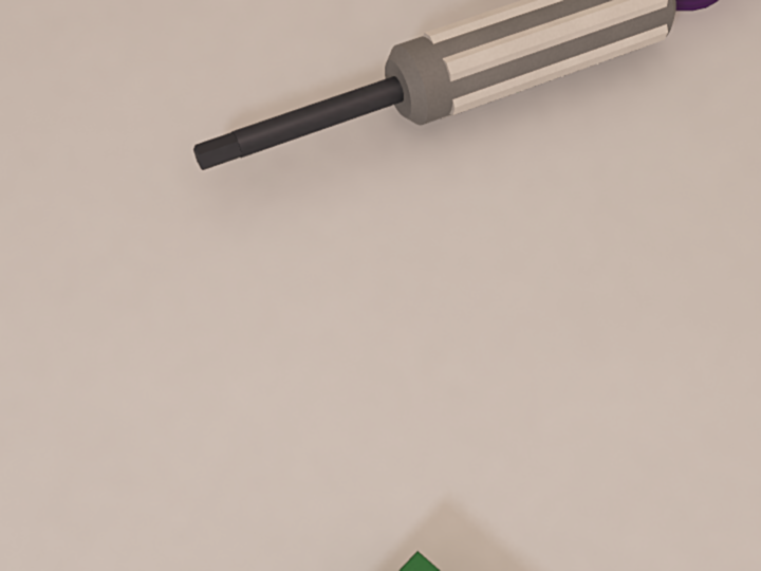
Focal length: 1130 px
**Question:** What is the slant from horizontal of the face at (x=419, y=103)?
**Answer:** 79 degrees.

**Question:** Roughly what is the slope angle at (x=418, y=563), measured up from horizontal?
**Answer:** 2 degrees.

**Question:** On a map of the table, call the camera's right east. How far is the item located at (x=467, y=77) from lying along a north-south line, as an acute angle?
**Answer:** 62 degrees.

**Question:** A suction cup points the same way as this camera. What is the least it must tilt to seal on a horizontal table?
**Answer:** 34 degrees.

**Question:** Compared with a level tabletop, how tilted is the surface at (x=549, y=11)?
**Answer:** 5 degrees.

